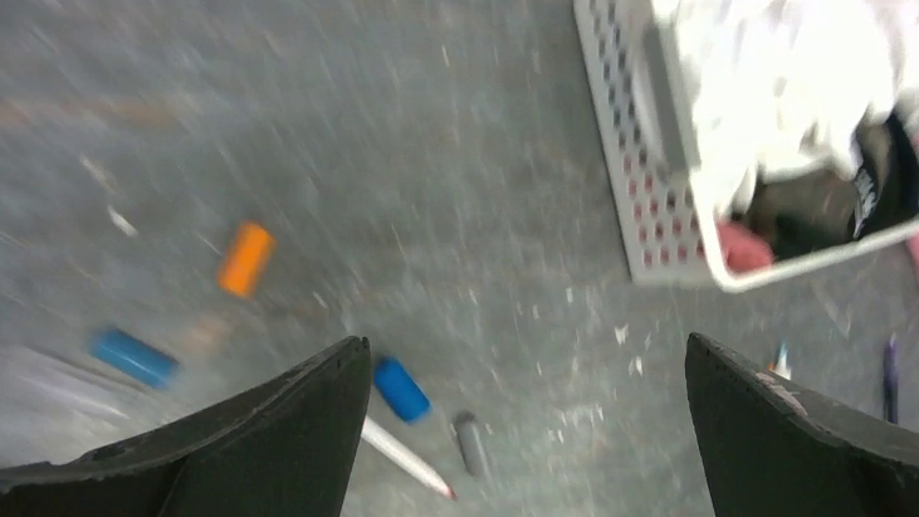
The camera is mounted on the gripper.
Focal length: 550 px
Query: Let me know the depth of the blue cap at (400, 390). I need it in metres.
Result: ~0.265 metres
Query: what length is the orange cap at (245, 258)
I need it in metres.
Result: ~0.032 metres
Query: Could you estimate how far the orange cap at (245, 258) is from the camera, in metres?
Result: ~0.245 metres
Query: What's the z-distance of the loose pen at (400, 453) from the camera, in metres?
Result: ~0.266 metres
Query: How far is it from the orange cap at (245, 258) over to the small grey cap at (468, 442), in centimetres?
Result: ~14.4 centimetres
